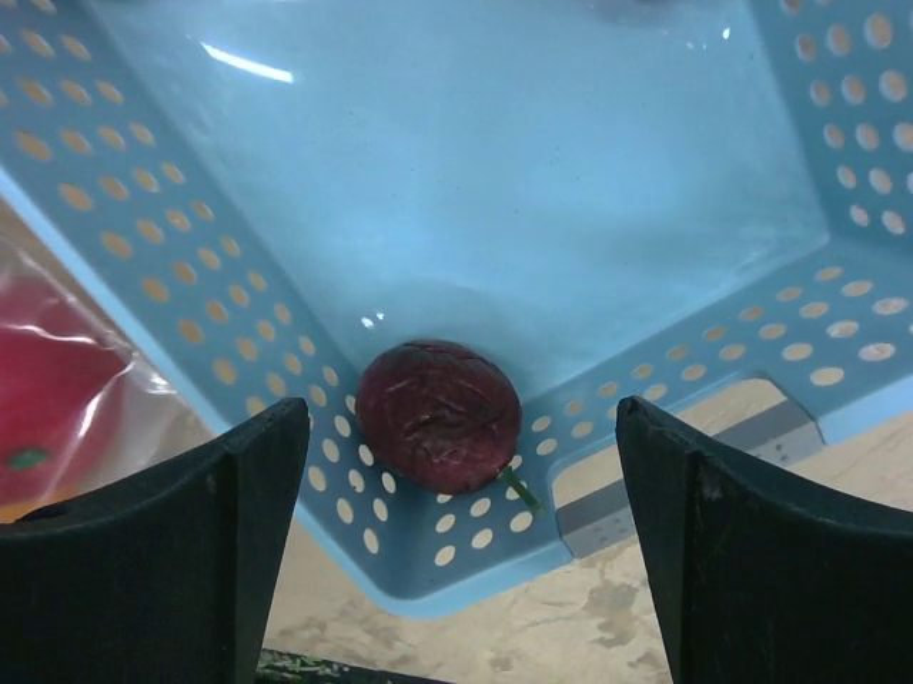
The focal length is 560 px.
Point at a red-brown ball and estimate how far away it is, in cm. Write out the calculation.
Location: (438, 412)
Edge pixels: (361, 376), (515, 452)
Size in the image = √((515 - 361)² + (452 - 376)²) = 172 px
Physical size ≈ 5.9 cm
Depth = focal length × physical size / size in the image = 560 × 5.9 / 172 = 19.2 cm
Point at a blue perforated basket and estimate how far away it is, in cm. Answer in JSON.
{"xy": [171, 244], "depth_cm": 17.0}
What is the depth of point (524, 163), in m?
0.204
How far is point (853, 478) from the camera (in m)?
0.258
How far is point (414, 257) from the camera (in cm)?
21.8
